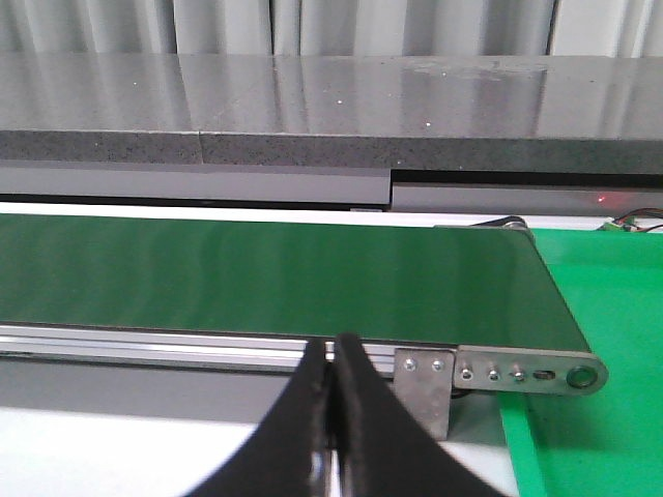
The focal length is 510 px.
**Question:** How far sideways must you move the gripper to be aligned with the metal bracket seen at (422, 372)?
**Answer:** Right by 5.1 centimetres

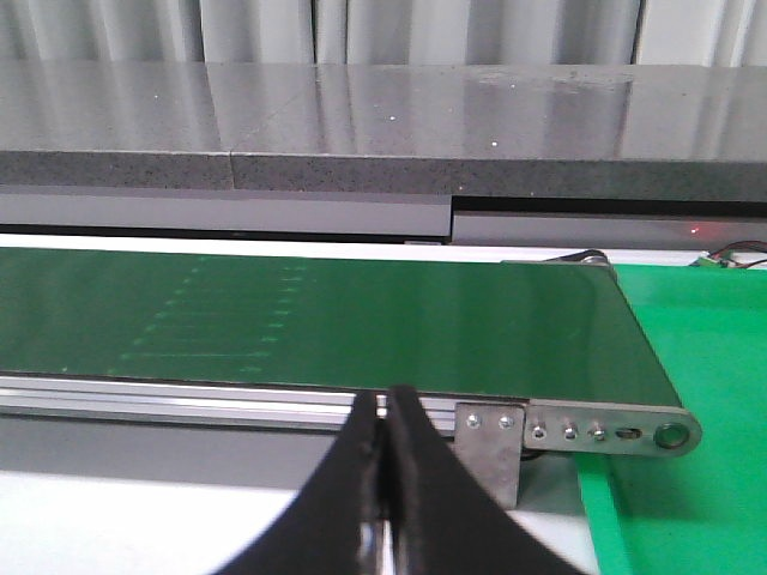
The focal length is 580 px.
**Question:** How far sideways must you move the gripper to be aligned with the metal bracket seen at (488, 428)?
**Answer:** Right by 5.1 centimetres

